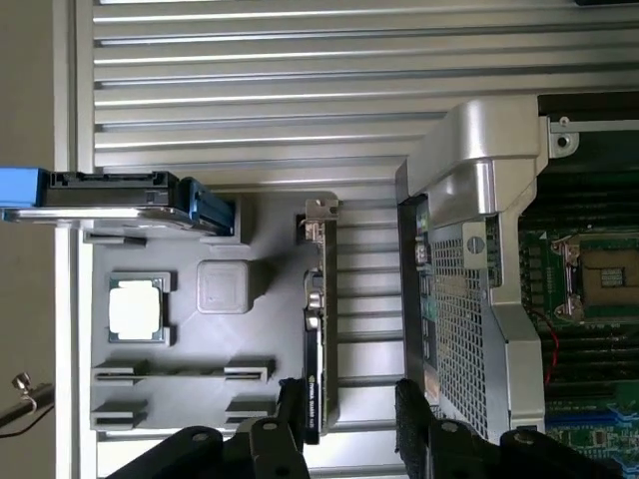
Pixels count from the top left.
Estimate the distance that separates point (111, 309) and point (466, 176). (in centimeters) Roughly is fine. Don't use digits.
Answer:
thirty centimetres
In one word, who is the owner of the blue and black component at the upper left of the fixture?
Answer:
Unknown
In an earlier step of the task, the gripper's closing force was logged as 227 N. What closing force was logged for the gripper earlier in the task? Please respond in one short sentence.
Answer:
The logged closing force was 227 N.
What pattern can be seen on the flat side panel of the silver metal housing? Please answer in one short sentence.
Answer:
The panel has a mesh pattern of small perforations.
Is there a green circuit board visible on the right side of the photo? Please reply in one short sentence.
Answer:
Yes, a green circuit board is visible on the right side.
